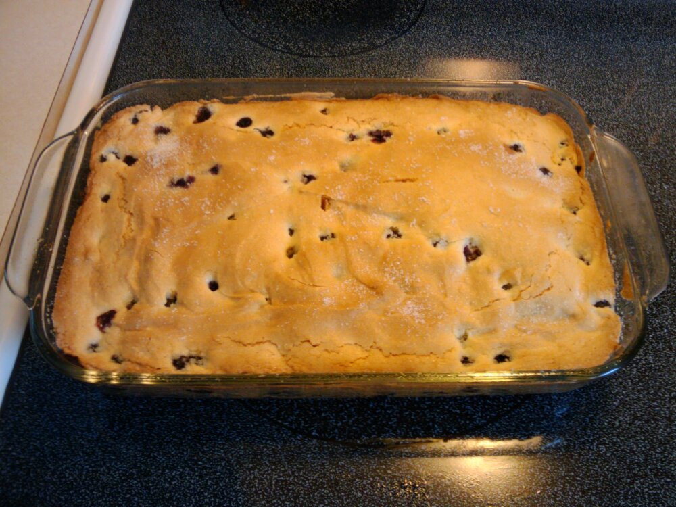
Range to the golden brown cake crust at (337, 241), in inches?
15.5 in.
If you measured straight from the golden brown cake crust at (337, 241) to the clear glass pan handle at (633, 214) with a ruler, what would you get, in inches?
7.0 in.
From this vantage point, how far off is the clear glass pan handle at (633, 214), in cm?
41.0 cm.
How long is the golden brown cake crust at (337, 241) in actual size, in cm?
30.6 cm.
